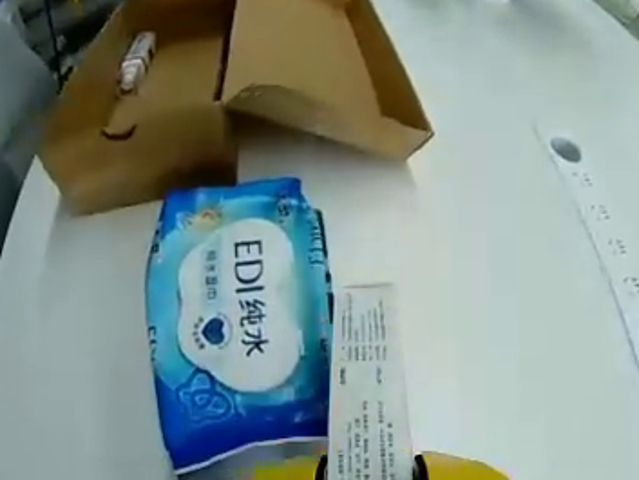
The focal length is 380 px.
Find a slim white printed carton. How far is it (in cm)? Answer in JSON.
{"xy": [368, 432], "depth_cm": 11.9}
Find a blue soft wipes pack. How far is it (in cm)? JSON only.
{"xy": [238, 323], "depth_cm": 21.2}
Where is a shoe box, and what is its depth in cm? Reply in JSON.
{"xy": [218, 60], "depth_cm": 36.5}
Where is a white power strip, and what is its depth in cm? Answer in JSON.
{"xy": [598, 232], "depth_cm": 32.7}
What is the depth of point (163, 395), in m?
0.191
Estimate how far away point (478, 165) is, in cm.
33.9
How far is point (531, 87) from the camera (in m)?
0.419
